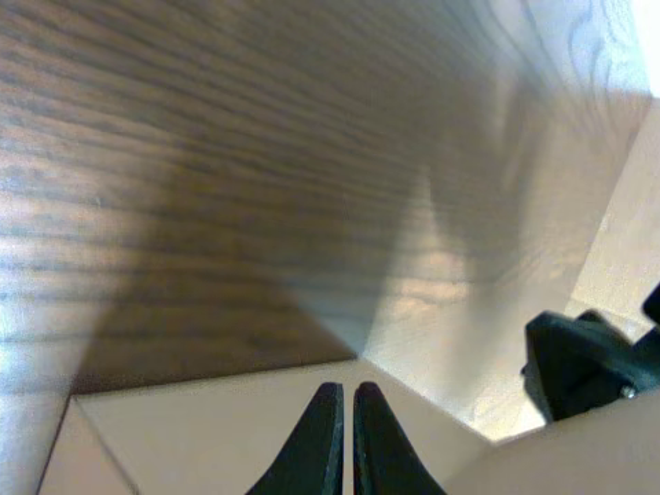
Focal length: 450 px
From this vantage point, how far off is pixel x=242, y=101? [centimeters] 16.7
For this image, is the camera closer to pixel x=270, y=51 or not, when compared with pixel x=3, y=81? Yes or no? No
Seen from the camera, which is farther off, pixel x=143, y=256 or pixel x=7, y=296? pixel x=143, y=256
Relative to pixel x=85, y=21, how far back does pixel x=321, y=44 sit? [centimeters] 6.2
